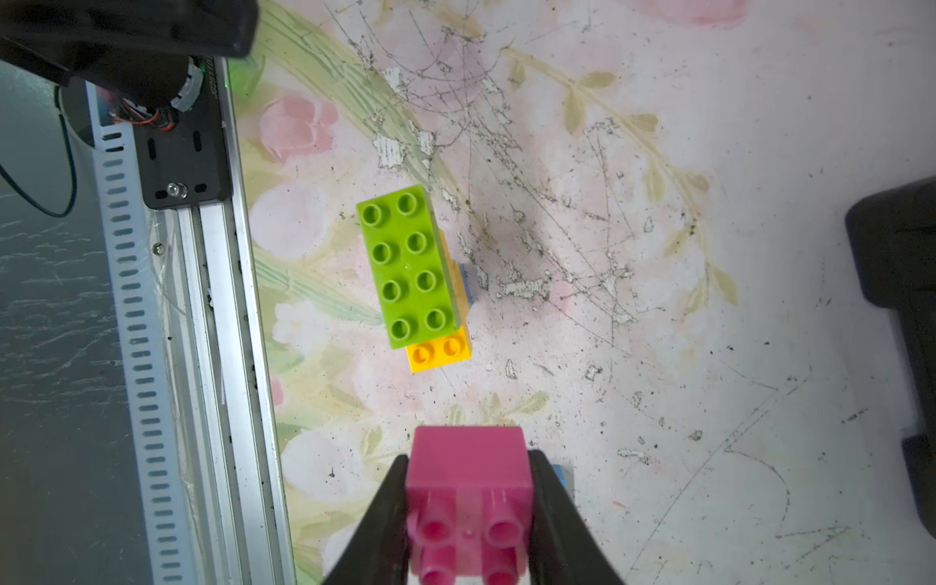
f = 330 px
Consider two claims. First: the green brick at column 398, row 218 is farther from the lens than the pink brick at column 469, row 480. Second: the pink brick at column 469, row 480 is farther from the lens than the green brick at column 398, row 218. Which one is correct, the first claim or the second claim?
The first claim
Is `depth(the green brick at column 398, row 218) - depth(the pink brick at column 469, row 480)` positive or negative?
Positive
Printing this photo line by line beginning at the top, would the pink brick at column 469, row 480 start printing later than the yellow building block at column 446, row 350?
Yes
A curtain is lowered over the photo from its top edge. Which of the green brick at column 398, row 218 or the pink brick at column 469, row 480 gets covered first?
The green brick
